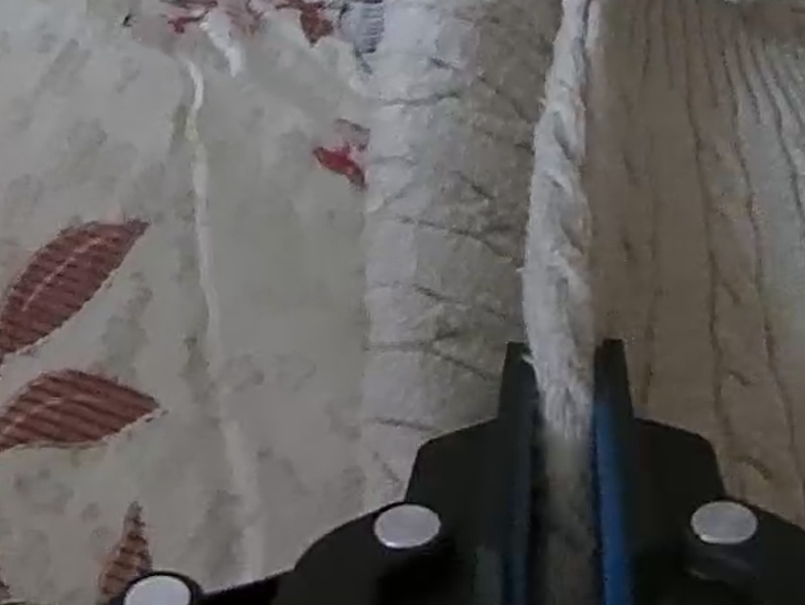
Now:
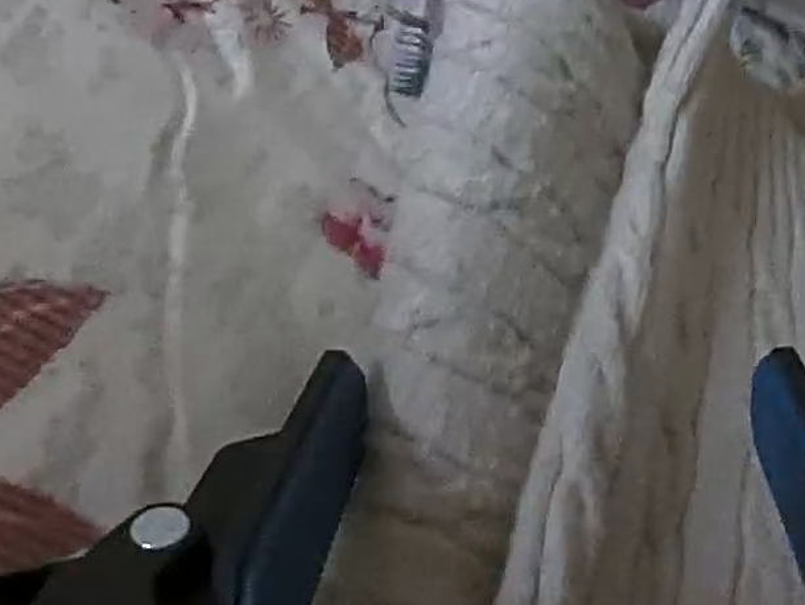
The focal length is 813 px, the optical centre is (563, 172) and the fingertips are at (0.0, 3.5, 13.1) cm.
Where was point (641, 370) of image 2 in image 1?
[597, 195]
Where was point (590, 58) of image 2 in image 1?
out of view
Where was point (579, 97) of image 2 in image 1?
[502, 7]
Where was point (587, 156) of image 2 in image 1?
[518, 52]
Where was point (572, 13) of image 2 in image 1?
out of view
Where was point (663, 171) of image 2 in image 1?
[583, 44]
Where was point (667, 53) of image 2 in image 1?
out of view
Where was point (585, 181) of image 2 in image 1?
[519, 71]
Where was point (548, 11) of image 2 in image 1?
out of view
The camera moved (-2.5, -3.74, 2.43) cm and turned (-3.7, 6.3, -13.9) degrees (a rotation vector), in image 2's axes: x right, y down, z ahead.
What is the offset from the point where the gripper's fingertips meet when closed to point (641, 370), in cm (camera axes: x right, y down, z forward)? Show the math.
Same point in image 1: (597, 195)
Lens distortion: small
Corrected for the turn = (597, 195) rotated by (3.7, -6.3, 13.9) degrees = (508, 140)
Disparity in y = 140 - 370 = -230 px
Pixels from centre = 140 - 172 = -32 px
Depth = (focal length * move down - pixels from centre * move ahead) / disparity = (813 * (-3.74) - (-32) * 2.43) / (-230) = (-3040.62 - (-77.76)) / (-230) = -2962.86 / (-230) = 12.9 cm
Right of the camera = (x - centre x) * depth / focal length = (641 - 563) * 12.9 / 813 = 1.2 cm
Down from the camera = (y - centre y) * depth / focal length = (370 - 172) * 12.9 / 813 = 3.1 cm
From the fingertips = (right, down, depth) - fingertips = (1.2, 3.1, 12.9) - (0.0, 3.5, 13.1) = (1.2, -0.4, -0.2) cm
Between the fingers? yes
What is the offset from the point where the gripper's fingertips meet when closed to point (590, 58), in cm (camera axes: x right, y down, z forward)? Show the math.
Same point in image 1: out of view, so can't triangulate
Depth ≈ 14.9 cm
Right of the camera = (x - centre x) * depth / focal length = (590 - 563) * 14.9 / 813 = 0.5 cm
Down from the camera = (y - centre y) * depth / focal length = (58 - 172) * 14.9 / 813 = -2.1 cm
From the fingertips = (right, down, depth) - fingertips = (0.5, -2.1, 14.9) - (0.0, 3.5, 13.1) = (0.5, -5.6, 1.8) cm
Between the fingers? no
